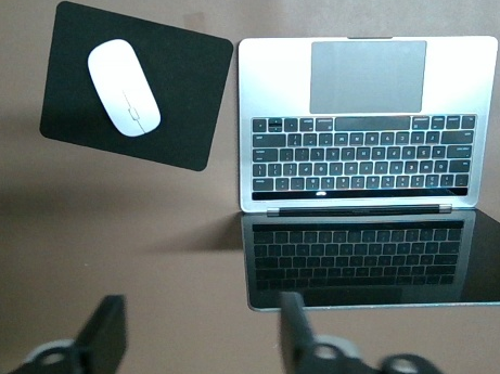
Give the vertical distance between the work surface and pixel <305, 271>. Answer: 14.8 cm
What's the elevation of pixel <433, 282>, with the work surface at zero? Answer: 17.3 cm
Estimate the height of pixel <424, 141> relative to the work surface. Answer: 0.0 cm
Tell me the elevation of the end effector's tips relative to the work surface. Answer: 35.4 cm
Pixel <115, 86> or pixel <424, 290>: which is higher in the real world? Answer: pixel <424, 290>
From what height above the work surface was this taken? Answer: 50.0 cm
